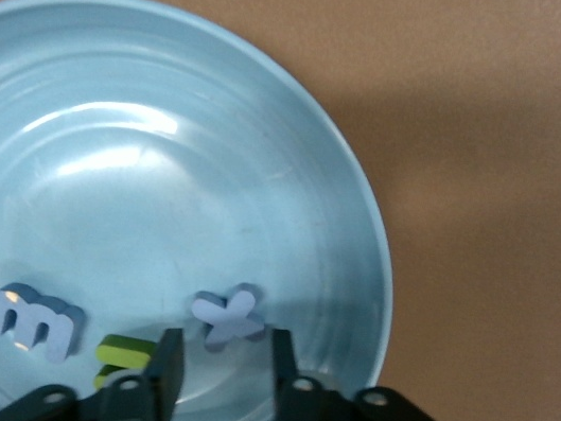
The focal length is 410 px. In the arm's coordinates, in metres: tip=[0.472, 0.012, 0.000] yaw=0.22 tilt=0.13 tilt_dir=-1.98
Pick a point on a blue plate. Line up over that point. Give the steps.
Blue plate: pixel (115, 157)
Going straight down, the gripper lands at: (226, 366)
Offset right in the image ≈ -0.039 m
Offset up in the image ≈ 0.084 m
Image right, in the arm's axes = (cos(yaw), sin(yaw)) = (cos(0.22), sin(0.22)) = (0.976, 0.218)
Image up, in the arm's axes = (-sin(yaw), cos(yaw)) = (-0.218, 0.976)
Move = offset right × image right + offset up × image up = -0.039 × (0.976, 0.218) + 0.084 × (-0.218, 0.976) = (-0.056, 0.073) m
New position = tip + move = (0.472, 0.012) + (-0.056, 0.073) = (0.416, 0.085) m
Length of the move = √((-0.056)² + 0.073²) = 0.092 m
Lined up before the move (within 0.02 m)? 0.092 ≥ 0.02, so no
